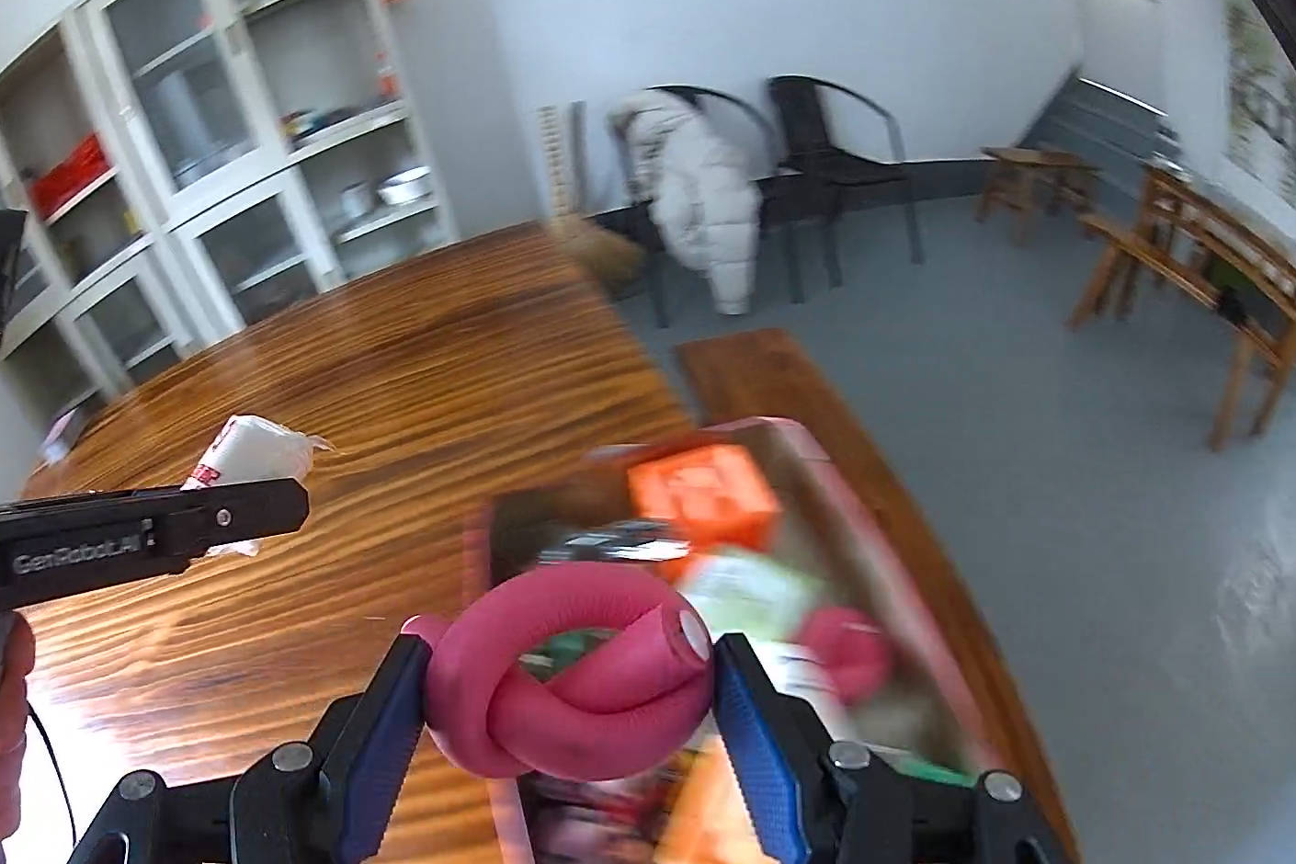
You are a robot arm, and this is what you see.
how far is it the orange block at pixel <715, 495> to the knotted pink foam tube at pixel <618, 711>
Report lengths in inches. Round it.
roughly 7 in
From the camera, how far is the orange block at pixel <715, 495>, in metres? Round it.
roughly 0.27 m
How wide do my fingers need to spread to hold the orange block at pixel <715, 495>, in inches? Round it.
roughly 3 in
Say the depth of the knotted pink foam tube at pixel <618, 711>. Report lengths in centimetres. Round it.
roughly 11 cm
